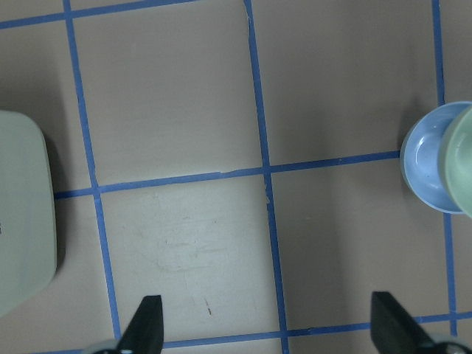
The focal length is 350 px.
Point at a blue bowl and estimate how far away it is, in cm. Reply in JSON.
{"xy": [422, 143], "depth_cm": 45.5}
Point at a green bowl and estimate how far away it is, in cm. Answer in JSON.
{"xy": [454, 160], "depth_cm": 42.6}
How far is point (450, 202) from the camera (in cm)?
46.2
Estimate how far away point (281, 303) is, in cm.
50.4
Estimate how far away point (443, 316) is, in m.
0.50
